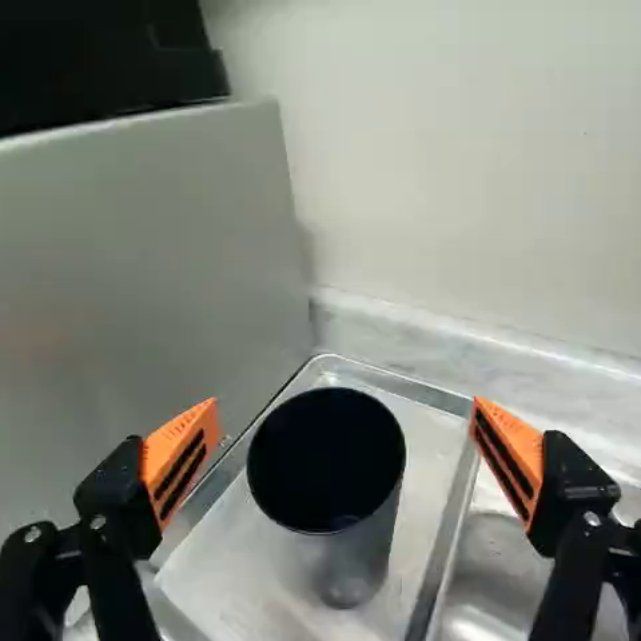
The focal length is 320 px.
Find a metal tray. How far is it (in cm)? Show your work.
Location: (221, 588)
Edge pixels: (203, 481), (448, 558)
Apparent size = sqrt((448 - 203)**2 + (558 - 481)**2) = 257 px
Real size ~ 23.8 cm
Distance = focal length * real size / apparent size = 320 * 23.8 / 257 = 29.6 cm
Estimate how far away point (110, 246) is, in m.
0.192
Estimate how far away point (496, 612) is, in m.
0.262
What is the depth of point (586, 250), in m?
0.289
